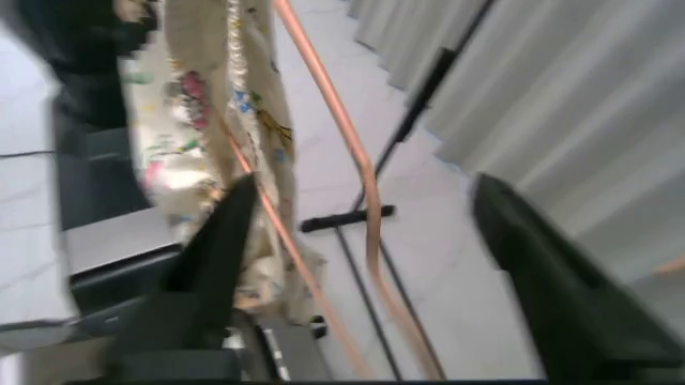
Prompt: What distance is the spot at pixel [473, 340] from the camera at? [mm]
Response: 1210 mm

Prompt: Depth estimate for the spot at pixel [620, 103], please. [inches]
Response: 40.0 in

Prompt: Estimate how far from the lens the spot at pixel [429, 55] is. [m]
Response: 1.665 m

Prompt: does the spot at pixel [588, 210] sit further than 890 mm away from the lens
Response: Yes

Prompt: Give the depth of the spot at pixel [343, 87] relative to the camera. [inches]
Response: 71.1 in

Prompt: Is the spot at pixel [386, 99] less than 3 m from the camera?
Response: Yes

